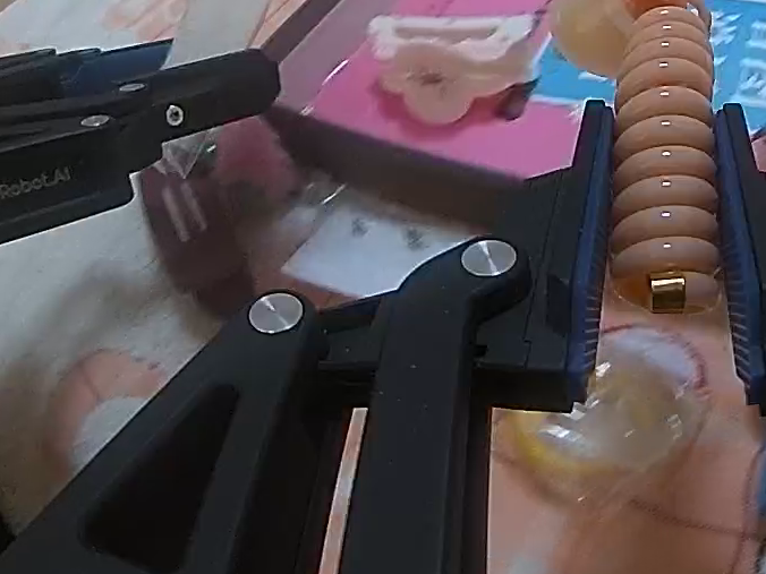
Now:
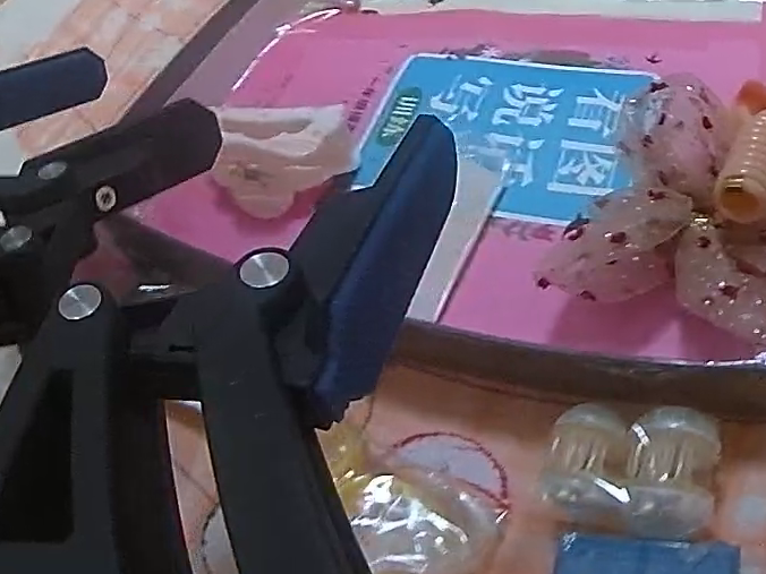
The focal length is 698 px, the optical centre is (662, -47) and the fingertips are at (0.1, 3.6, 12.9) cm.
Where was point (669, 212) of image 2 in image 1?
out of view
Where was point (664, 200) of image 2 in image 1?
out of view
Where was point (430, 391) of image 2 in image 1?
[624, 286]
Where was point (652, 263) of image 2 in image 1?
out of view
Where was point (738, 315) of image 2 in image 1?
out of view
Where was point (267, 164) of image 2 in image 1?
[448, 69]
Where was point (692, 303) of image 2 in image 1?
out of view
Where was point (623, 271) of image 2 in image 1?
out of view
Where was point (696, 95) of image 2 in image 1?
out of view
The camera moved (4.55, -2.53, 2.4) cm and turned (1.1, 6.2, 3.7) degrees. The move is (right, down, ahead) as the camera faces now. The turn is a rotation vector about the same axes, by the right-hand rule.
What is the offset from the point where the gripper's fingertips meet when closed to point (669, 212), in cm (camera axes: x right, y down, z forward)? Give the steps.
In image 1: out of view, so can't triangulate
Depth: about 20.3 cm
Right of the camera: about 0.2 cm
Down from the camera: about 7.9 cm
Offset = (right, down, depth) - fingertips = (0.2, 7.9, 20.3) - (0.1, 3.6, 12.9) = (0.1, 4.3, 7.4) cm
Between the fingers? no
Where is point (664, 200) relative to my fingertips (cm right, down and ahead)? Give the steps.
In image 1: out of view, so can't triangulate
Depth: about 20.5 cm
Right of the camera: about 0.1 cm
Down from the camera: about 7.6 cm
Offset = (right, down, depth) - fingertips = (0.1, 7.6, 20.5) - (0.1, 3.6, 12.9) = (0.0, 4.0, 7.6) cm
Between the fingers? no
